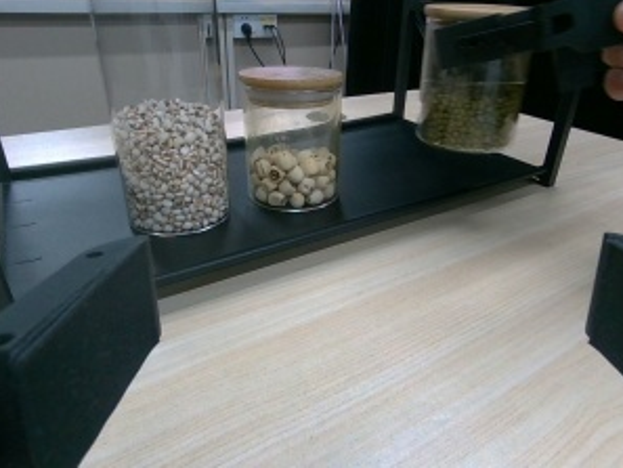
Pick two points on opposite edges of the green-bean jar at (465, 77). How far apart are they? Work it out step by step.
Physical size ≈ 6.4 cm
Endpoints: (422, 75), (525, 80)
Apparent size = √((525 - 422)² + (80 - 75)²) = 103 px
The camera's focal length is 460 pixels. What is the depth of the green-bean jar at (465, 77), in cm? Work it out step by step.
Distance = focal length × physical size / apparent size = 460 × 6.4 / 103 = 28.6 cm
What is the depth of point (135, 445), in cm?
15.9
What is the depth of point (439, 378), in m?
0.194
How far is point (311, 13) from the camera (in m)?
1.884
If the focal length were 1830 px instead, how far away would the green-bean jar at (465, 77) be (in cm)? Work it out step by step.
Distance = focal length × physical size / apparent size = 1830 × 6.4 / 103 = 113.7 cm
